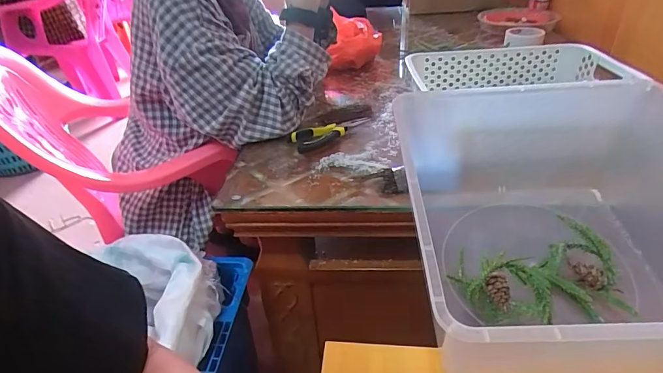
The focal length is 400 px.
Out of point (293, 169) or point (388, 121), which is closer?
point (293, 169)

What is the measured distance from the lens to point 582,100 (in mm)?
476

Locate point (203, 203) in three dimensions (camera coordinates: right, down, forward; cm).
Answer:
(-27.7, 3.6, 86.8)

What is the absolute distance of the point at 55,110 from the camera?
989mm

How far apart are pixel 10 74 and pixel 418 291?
0.964m

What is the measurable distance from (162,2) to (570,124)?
1.997 feet

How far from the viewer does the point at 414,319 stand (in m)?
0.651

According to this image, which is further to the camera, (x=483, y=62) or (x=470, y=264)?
(x=483, y=62)

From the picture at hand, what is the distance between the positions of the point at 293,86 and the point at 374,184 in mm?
248

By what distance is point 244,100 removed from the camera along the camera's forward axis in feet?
2.245

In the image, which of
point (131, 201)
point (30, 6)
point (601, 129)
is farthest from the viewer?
point (30, 6)

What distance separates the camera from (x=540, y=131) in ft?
1.658

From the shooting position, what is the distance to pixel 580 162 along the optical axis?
0.522 meters

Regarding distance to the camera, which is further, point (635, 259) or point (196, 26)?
point (196, 26)

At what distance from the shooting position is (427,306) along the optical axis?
64.0cm

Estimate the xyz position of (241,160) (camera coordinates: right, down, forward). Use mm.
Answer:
(-154, -44, 686)

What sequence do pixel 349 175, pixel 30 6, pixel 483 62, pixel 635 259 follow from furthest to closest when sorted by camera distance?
pixel 30 6, pixel 483 62, pixel 349 175, pixel 635 259

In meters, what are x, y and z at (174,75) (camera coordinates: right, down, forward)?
(-0.257, -0.181, 0.658)

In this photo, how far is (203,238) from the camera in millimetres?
867

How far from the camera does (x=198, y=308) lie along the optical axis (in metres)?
0.650

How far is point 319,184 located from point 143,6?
0.413m

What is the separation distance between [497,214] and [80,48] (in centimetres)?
261.6

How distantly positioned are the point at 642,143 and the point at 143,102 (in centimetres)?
79.3
